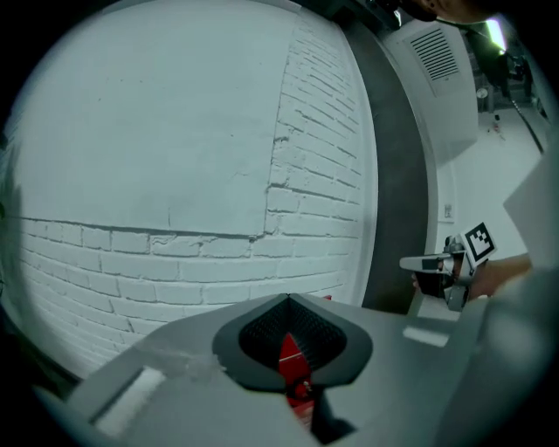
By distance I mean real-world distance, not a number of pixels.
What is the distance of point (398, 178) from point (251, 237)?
55.8 centimetres

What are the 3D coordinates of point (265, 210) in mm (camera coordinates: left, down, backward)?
(40, -34, -321)

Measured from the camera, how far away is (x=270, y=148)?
1.028ft

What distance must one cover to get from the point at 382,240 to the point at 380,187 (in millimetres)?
216

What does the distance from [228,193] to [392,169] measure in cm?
58.6

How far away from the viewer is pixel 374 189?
466 mm

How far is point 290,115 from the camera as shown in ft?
1.084

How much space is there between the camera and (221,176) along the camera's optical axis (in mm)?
274

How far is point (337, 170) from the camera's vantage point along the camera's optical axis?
41.1 centimetres

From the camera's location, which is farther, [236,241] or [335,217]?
[335,217]

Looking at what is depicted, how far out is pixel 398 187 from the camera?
386 mm

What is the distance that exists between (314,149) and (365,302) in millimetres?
636

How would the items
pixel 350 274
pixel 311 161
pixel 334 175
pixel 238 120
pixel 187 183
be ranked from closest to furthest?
pixel 187 183, pixel 238 120, pixel 311 161, pixel 334 175, pixel 350 274

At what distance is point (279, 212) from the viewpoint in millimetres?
341

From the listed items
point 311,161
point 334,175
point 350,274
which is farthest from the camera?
point 350,274

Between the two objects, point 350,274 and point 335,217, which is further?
point 350,274

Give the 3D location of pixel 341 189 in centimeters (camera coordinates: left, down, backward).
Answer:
(-20.8, -12.0, -42.3)

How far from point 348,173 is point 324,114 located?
0.763 feet

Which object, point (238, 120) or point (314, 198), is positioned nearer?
point (238, 120)

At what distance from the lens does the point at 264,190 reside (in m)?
0.316

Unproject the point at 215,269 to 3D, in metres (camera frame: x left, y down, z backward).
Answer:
(0.157, 0.107, -0.286)

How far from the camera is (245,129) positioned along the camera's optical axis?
0.932ft

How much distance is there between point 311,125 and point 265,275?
1.567 ft
